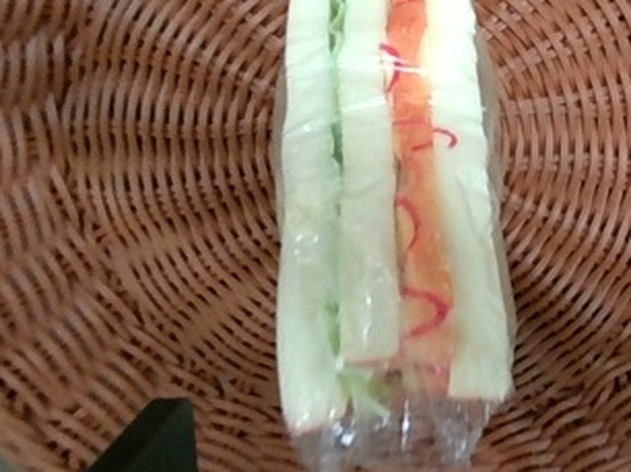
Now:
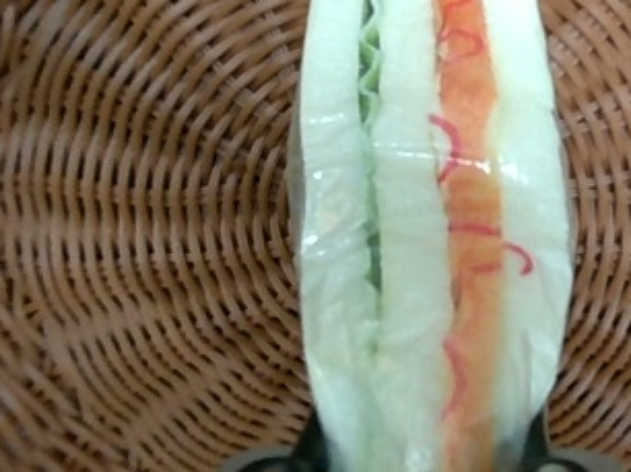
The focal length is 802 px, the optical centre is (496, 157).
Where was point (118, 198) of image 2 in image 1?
[170, 134]
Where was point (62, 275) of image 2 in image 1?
[125, 202]
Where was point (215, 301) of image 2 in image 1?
[253, 218]
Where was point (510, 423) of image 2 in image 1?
moved
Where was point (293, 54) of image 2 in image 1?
hidden
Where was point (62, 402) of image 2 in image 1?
[127, 314]
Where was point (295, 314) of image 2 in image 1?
hidden
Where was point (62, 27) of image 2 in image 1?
out of view
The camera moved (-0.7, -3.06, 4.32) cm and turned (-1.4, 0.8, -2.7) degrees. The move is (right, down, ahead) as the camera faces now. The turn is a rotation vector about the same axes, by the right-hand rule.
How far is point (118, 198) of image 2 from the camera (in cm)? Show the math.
In image 1: (170, 134)
Lens distortion: small
Corrected for the turn = (170, 134) rotated by (1.4, -0.8, 2.7) degrees = (158, 98)
Disparity in y = 98 - 198 = -100 px
Pixels from centre = 98 - 157 = -59 px
Depth = (focal length * move down - pixels from centre * move ahead) / disparity = (802 * (-3.06) - (-59) * 4.32) / (-100) = (-2454.12 - (-254.88)) / (-100) = -2199.24 / (-100) = 22.0 cm
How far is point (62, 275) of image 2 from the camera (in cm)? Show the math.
In image 1: (125, 202)
Lens distortion: small
Corrected for the turn = (125, 202) rotated by (1.4, -0.8, 2.7) degrees = (110, 165)
Disparity in y = 165 - 275 = -110 px
Pixels from centre = 165 - 157 = 8 px
Depth = (focal length * move down - pixels from centre * move ahead) / disparity = (802 * (-3.06) - 8 * 4.32) / (-110) = (-2454.12 - 34.56) / (-110) = -2488.68 / (-110) = 22.6 cm
